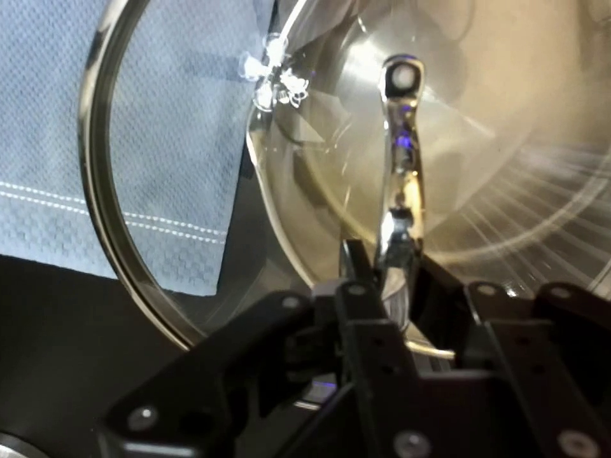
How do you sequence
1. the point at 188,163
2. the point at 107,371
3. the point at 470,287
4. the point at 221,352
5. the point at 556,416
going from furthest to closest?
the point at 107,371
the point at 188,163
the point at 470,287
the point at 221,352
the point at 556,416

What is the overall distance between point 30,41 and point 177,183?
0.138 m

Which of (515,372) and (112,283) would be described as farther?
(112,283)

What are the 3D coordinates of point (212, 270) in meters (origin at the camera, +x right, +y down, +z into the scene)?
(-0.078, 0.034, 0.388)

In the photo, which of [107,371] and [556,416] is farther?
[107,371]

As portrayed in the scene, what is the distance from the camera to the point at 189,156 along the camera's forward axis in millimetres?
349

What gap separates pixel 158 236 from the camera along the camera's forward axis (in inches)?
14.89

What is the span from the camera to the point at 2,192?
370mm

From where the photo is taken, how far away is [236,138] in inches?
13.52

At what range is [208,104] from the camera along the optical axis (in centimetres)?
33.4

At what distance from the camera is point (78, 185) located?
1.191 feet

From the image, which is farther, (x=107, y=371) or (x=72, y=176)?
(x=107, y=371)

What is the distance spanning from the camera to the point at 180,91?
33.1 cm

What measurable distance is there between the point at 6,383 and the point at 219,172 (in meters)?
0.314

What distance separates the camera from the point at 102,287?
15.82 inches

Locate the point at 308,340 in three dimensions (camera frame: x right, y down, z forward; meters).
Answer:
(0.001, 0.029, 0.120)

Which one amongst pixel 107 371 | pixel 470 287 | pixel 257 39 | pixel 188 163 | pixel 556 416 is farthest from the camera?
pixel 107 371

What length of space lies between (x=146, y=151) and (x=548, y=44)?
28.7cm

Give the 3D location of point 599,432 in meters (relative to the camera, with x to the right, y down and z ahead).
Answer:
(0.045, 0.031, 0.072)

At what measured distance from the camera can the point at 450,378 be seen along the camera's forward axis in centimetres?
9.7

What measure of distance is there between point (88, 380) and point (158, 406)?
417mm

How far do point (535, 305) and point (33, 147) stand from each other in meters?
0.363

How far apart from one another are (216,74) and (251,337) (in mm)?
261
